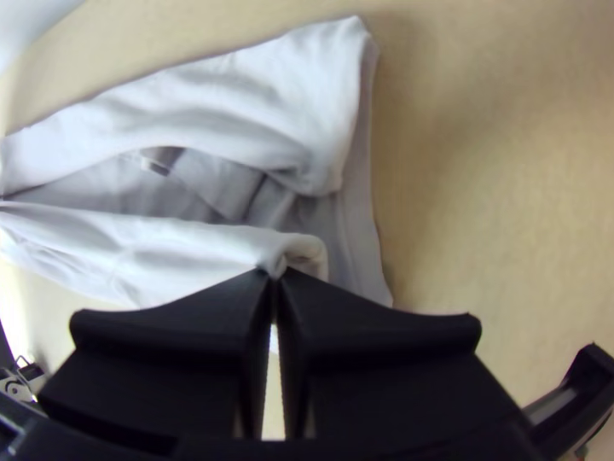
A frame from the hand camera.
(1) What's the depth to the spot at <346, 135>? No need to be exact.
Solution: 156 millimetres
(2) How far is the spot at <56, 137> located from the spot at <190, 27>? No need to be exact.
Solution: 186 millimetres
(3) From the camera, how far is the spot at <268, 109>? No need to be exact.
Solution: 167 millimetres
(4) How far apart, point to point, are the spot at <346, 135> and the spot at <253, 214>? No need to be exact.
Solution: 77 millimetres
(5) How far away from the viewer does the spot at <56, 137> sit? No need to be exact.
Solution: 213 millimetres
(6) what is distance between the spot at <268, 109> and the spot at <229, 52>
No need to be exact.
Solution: 68 millimetres
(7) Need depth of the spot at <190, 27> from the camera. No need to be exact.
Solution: 188 millimetres
